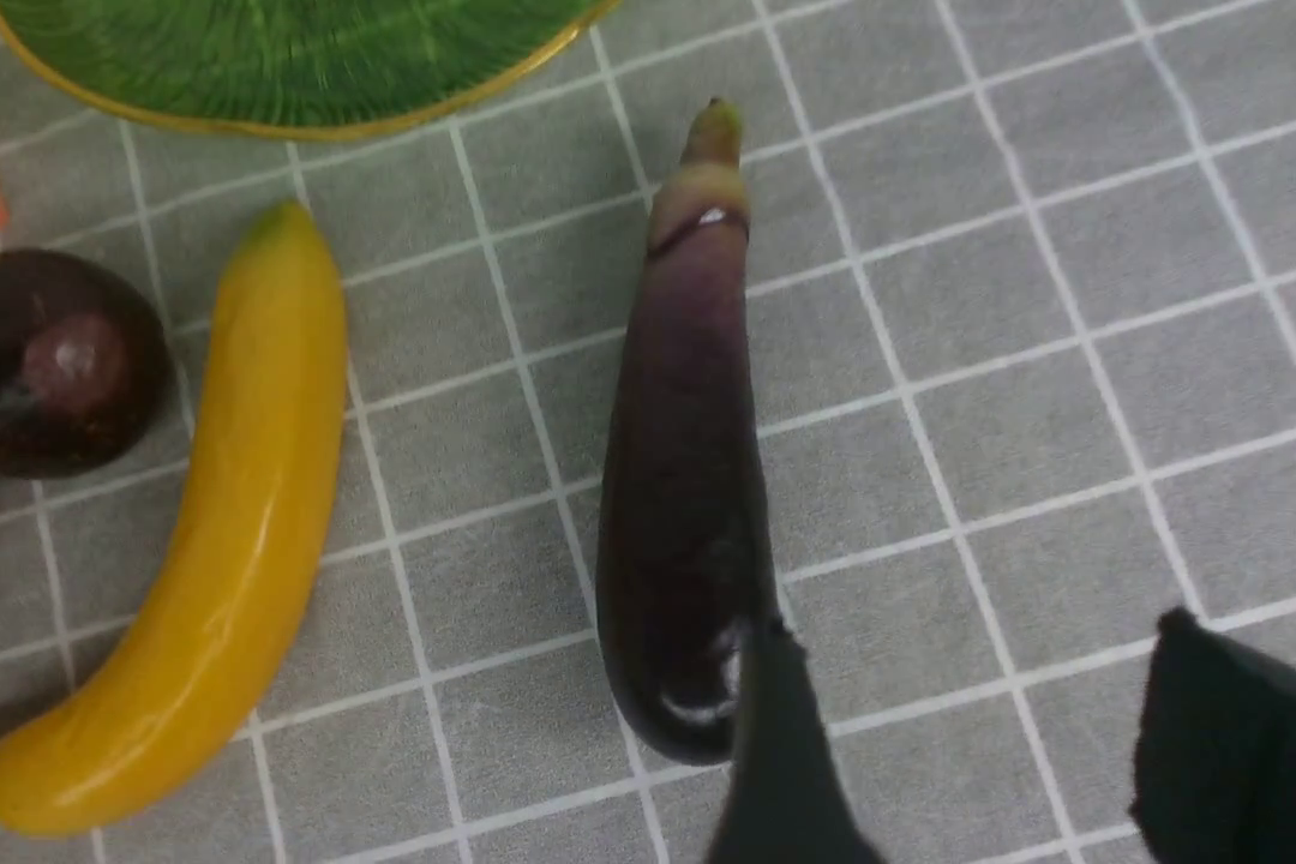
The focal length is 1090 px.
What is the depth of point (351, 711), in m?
0.292
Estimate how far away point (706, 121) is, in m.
0.287
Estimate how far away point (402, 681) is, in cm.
29.1
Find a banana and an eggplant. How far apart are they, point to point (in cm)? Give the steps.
Banana: pixel (120, 745), depth ≈ 26.5 cm
Eggplant: pixel (685, 550), depth ≈ 24.9 cm
Difference across the image ≈ 14.4 cm
Depth difference = 26.5 − 24.9 = 1.6 cm
Distance = √(difference across the image² + depth difference²) = √(14.4² + 1.6²) = 14.5 cm
